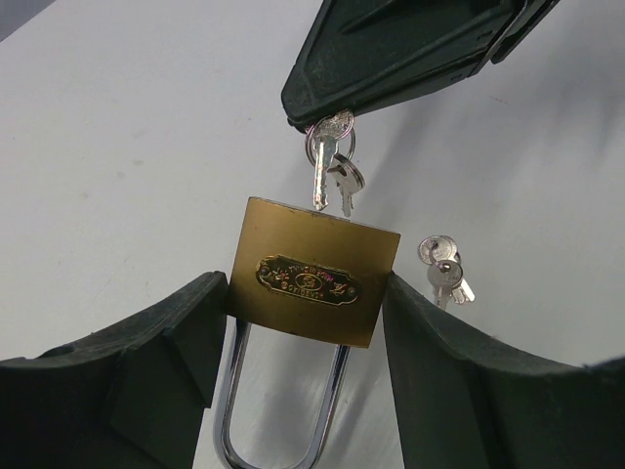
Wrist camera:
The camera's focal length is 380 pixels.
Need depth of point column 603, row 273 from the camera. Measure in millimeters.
218 millimeters.
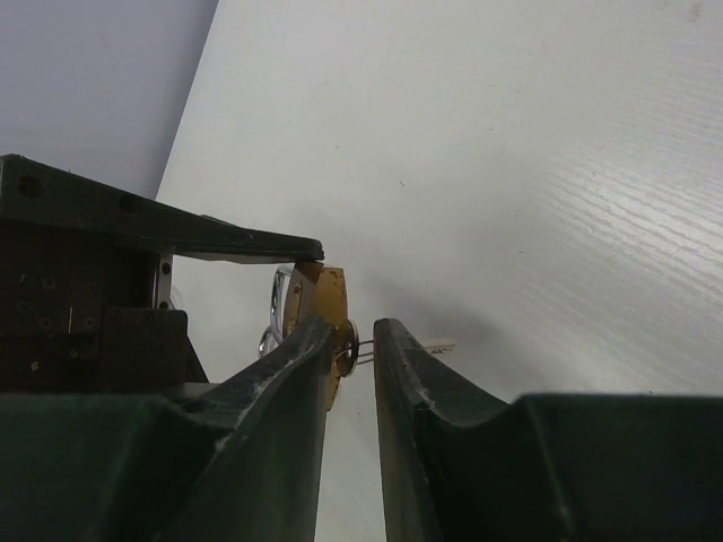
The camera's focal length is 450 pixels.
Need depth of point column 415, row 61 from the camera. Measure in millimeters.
328 millimeters.
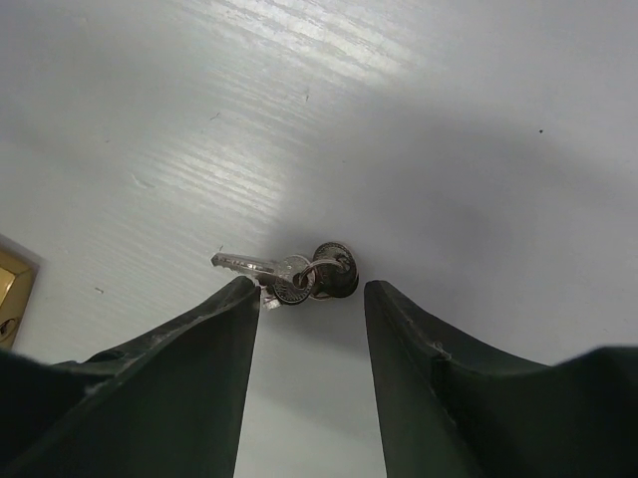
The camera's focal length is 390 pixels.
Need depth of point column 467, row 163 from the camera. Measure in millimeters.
141 millimeters.
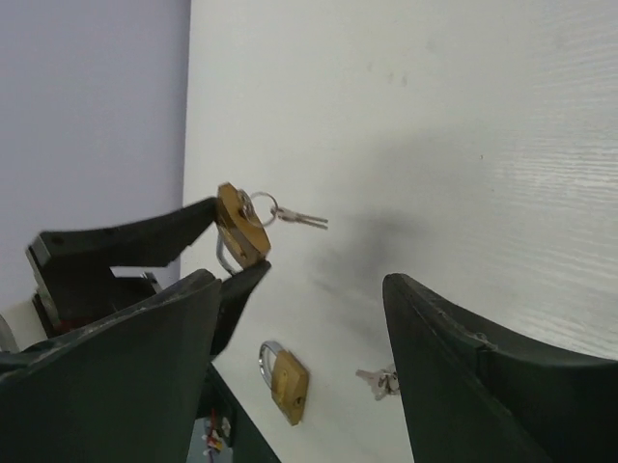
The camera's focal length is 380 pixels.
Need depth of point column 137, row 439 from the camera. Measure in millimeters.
77 millimeters.
